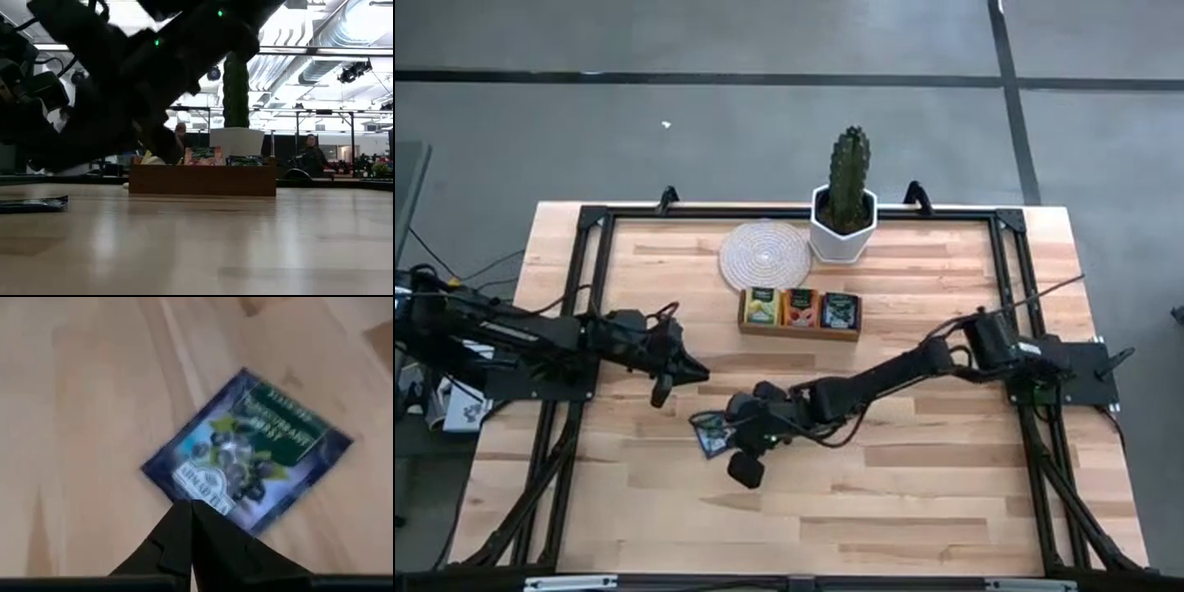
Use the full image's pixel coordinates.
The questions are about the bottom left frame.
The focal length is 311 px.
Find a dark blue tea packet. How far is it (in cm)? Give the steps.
Location: (247, 450)
Edges: (201, 409), (292, 503)
Span in the image = √((292 - 201)² + (503 - 409)²) = 131 px
True span ≈ 6.6 cm
Depth = focal length × true span / span in the image = 311 × 6.6 / 131 = 15.7 cm
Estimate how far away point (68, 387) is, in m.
0.21
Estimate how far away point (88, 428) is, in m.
0.19
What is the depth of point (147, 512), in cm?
15.7
